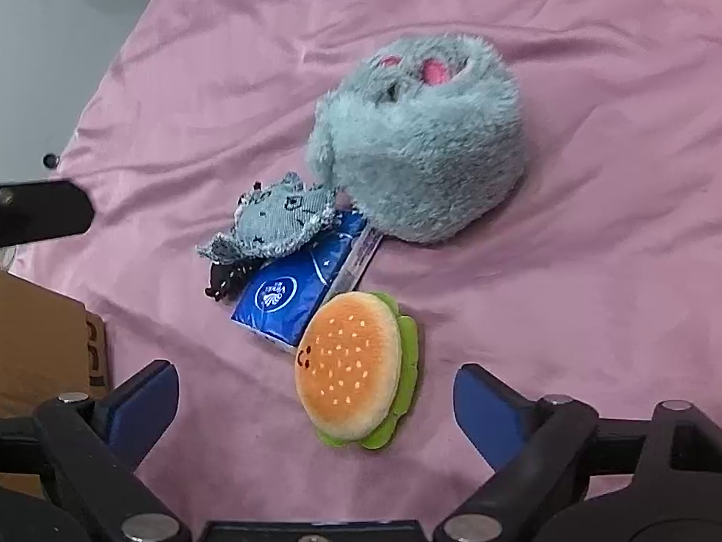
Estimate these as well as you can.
**In a mirror-image copy of this picture, where would the fluffy grey plush located at column 419, row 150 be relative to the blue tissue pack located at column 298, row 290: right or left?**
Left.

**A gripper sweeps horizontally across the image from the right edge to the left edge. Which does it pass first, the blue tissue pack located at column 298, row 290 or the fluffy grey plush located at column 419, row 150?**
The fluffy grey plush.

